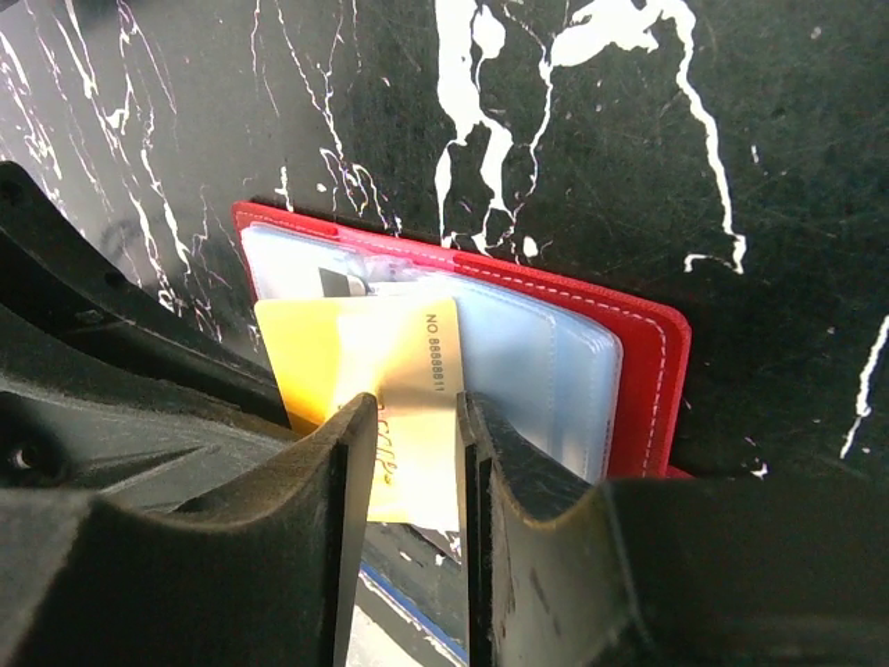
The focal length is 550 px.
L/R of the red card holder seen at (653, 332) w.r.t. gripper = right
